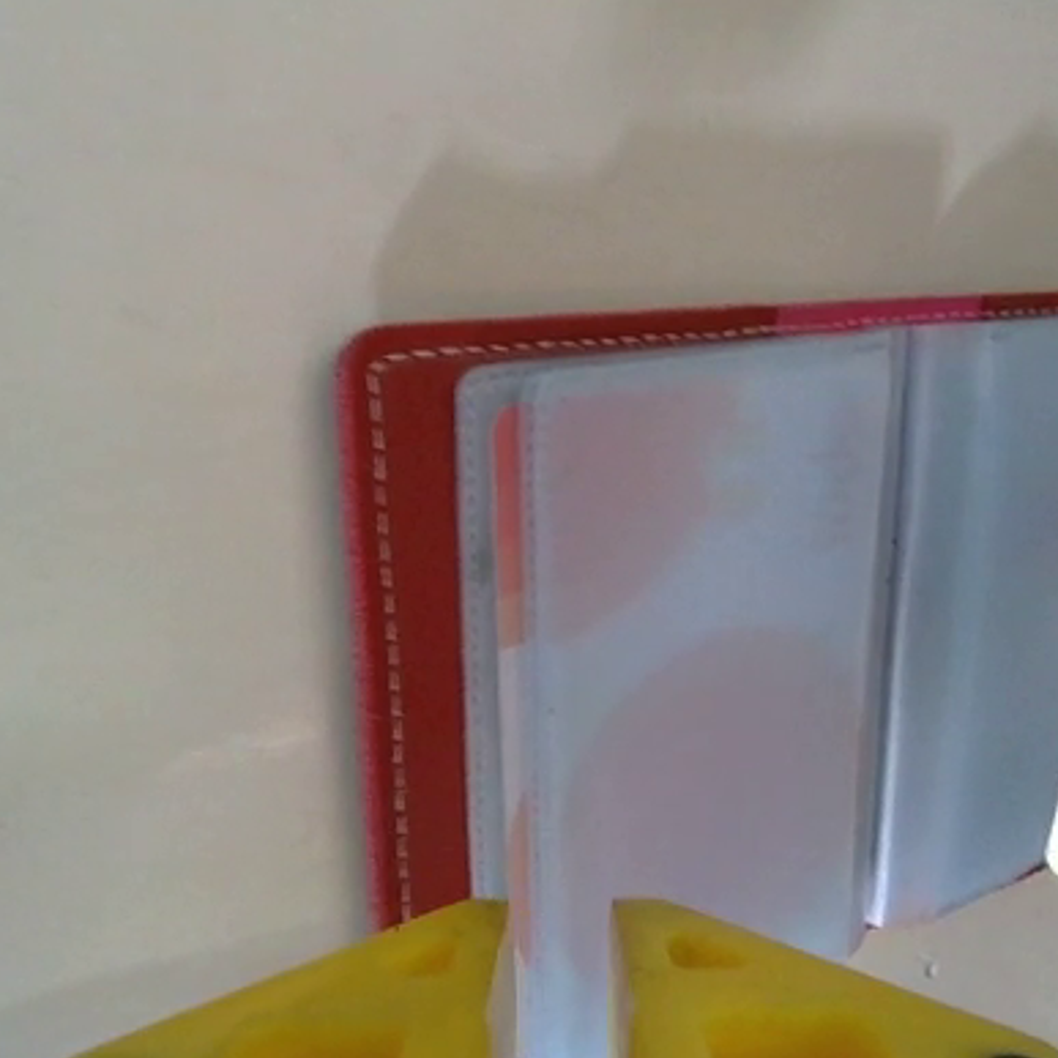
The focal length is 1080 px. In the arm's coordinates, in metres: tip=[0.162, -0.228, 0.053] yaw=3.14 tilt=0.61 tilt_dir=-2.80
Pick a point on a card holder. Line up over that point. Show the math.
Card holder: at (679, 583)
Where the gripper would land: (400, 808)
Gap right in the picture ≈ 0.036 m
Gap up in the picture ≈ 0.021 m
Picture right, in the arm's axes = (cos(yaw), sin(yaw)) = (cos(3.14), sin(3.14)) = (-1.000, 0.002)
Picture up, in the arm's axes = (-sin(yaw), cos(yaw)) = (-0.002, -1.000)
Move = gap right × picture right + gap up × picture up = 0.036 × (-1.000, 0.002) + 0.021 × (-0.002, -1.000) = (-0.036, -0.021) m
Target = tip + move = (0.162, -0.228) + (-0.036, -0.021) = (0.126, -0.249) m
Length of the move = √((-0.036)² + (-0.021)²) = 0.042 m
Lined up before moving (within 0.02 m)? 0.042 ≥ 0.02, so no
